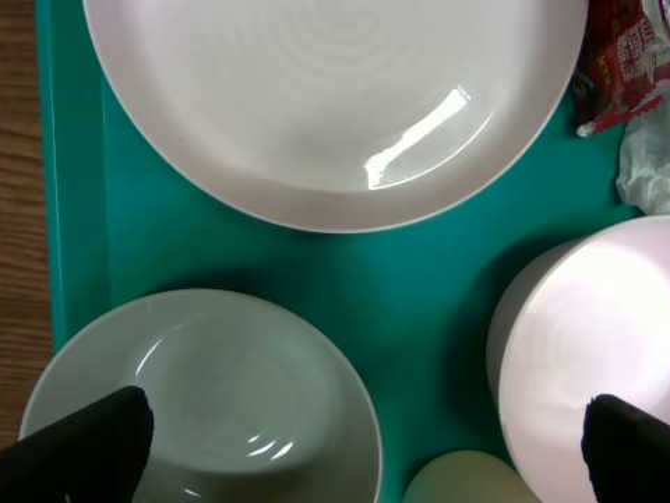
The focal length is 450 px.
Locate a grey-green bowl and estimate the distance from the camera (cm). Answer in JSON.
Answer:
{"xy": [201, 405], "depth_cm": 19.8}

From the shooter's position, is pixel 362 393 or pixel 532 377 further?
pixel 532 377

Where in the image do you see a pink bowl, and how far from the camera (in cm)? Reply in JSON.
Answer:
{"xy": [641, 343], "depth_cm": 19.6}

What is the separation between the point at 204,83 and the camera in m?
0.185

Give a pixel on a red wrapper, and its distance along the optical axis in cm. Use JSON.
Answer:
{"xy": [627, 56], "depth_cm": 15.0}

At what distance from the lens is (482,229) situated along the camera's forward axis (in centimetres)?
19.3

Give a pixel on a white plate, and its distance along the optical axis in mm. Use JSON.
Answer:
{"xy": [327, 97], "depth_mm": 186}

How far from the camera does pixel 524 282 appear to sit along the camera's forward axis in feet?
0.553

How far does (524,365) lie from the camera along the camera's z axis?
7.73 inches

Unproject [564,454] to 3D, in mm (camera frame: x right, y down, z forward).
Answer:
(103, 91, 195)

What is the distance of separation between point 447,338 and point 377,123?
0.319ft

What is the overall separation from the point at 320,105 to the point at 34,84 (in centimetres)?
11.6

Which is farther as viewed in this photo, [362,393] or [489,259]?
[489,259]

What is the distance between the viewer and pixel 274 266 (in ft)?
0.639

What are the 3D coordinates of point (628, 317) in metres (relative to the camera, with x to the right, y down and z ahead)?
(0.133, 0.030, 0.194)

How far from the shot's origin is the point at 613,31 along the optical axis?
157 millimetres

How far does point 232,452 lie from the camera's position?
20.0 cm

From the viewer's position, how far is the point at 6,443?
8.10 inches

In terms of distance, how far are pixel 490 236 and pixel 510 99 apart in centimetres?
5.7

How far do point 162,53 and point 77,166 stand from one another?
2.17 inches
